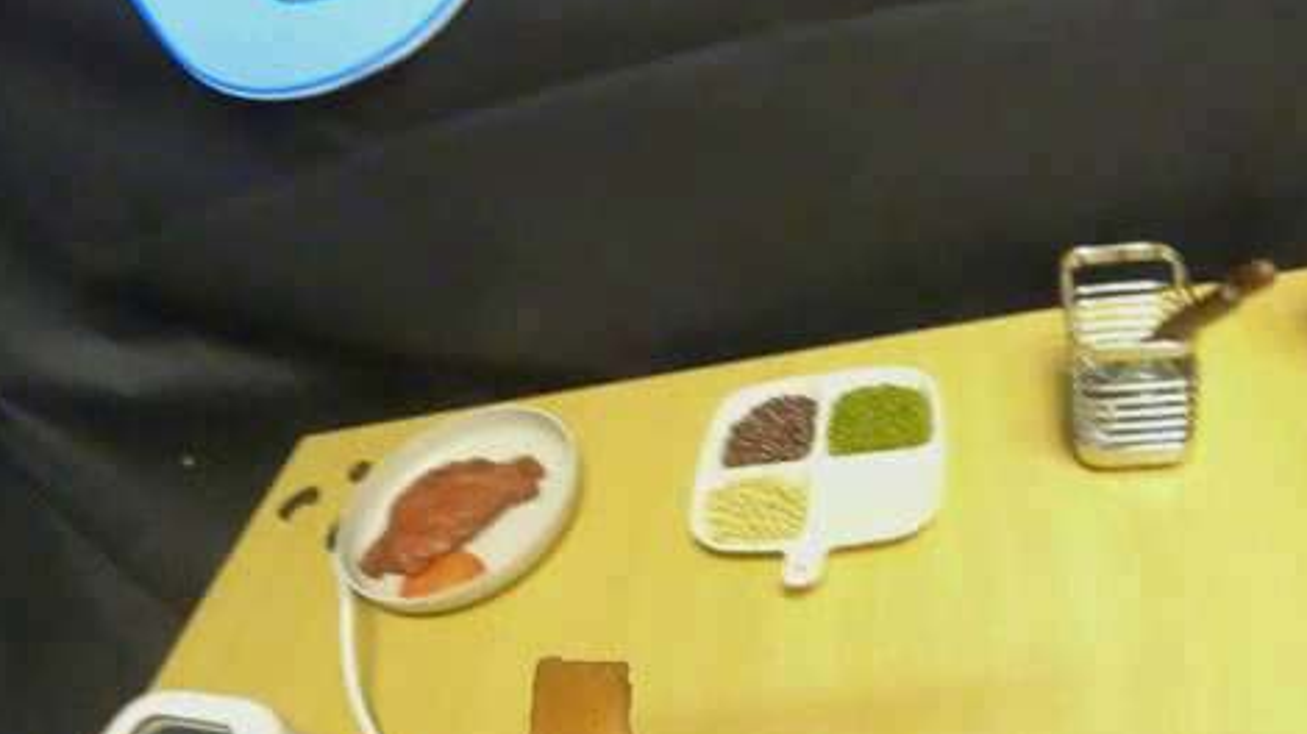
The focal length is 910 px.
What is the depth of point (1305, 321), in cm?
47.1
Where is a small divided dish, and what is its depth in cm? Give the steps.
Location: (827, 443)
Edge pixels: (689, 499), (942, 461)
Apparent size = sqrt((942 - 689)^2 + (499 - 461)^2) = 256 px
True size: about 16.3 cm
Distance from the camera = focal length * true size / apparent size = 910 * 16.3 / 256 = 57.9 cm
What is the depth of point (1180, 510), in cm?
42.1
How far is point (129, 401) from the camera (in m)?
0.958
